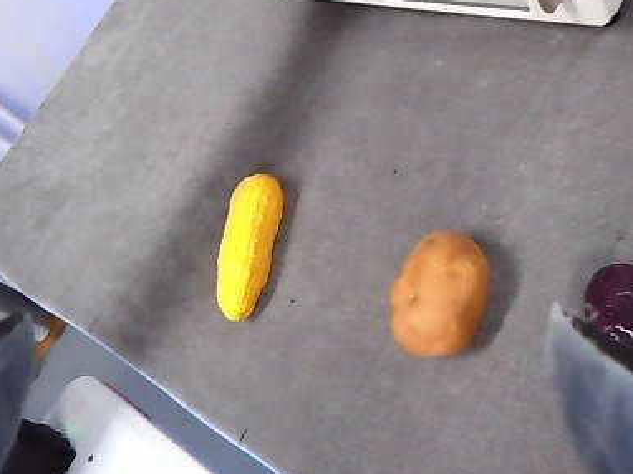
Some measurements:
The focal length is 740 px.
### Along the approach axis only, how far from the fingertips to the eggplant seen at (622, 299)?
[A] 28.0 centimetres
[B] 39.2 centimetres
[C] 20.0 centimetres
[A]

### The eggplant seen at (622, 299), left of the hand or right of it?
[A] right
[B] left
[A]

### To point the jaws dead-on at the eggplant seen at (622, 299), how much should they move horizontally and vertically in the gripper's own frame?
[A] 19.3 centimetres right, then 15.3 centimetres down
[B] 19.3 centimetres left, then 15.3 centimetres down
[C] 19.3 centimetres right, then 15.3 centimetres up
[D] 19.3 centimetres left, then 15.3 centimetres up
[A]

